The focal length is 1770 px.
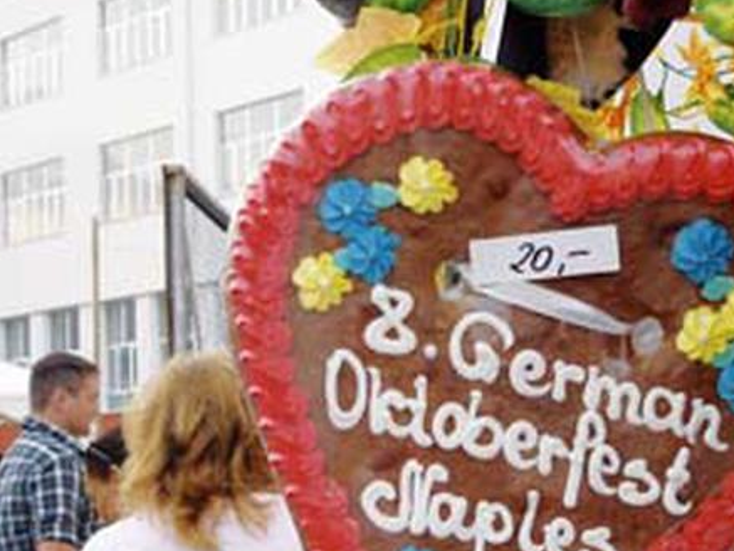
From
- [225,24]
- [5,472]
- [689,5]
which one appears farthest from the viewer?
[225,24]

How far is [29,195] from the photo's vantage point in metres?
36.1

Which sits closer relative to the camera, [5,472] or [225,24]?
[5,472]

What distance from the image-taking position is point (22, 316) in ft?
118

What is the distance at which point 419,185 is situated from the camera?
1636mm

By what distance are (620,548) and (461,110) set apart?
43 cm

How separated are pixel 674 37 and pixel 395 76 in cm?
80

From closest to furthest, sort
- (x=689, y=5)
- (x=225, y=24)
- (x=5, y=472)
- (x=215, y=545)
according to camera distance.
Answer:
(x=689, y=5) < (x=215, y=545) < (x=5, y=472) < (x=225, y=24)

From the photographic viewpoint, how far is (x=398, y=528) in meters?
1.62

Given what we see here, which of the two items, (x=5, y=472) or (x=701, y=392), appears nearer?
(x=701, y=392)

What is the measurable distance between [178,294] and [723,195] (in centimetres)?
279

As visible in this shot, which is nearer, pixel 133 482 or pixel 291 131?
pixel 291 131

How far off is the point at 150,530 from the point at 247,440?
0.23 meters

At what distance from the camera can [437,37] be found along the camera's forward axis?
1903 millimetres

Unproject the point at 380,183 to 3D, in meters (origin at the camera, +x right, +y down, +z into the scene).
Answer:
(0.01, -0.08, 1.63)

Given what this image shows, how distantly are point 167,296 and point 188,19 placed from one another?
90.7ft

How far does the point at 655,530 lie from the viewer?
5.23ft

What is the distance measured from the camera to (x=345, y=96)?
164 centimetres

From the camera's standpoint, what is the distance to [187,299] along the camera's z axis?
4273 millimetres

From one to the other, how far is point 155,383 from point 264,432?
60.8 inches

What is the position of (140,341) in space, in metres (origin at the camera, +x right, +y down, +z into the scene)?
(-4.12, 1.21, 32.51)

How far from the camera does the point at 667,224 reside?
1.62 m

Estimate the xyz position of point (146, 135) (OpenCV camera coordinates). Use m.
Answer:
(-4.03, -2.57, 32.91)
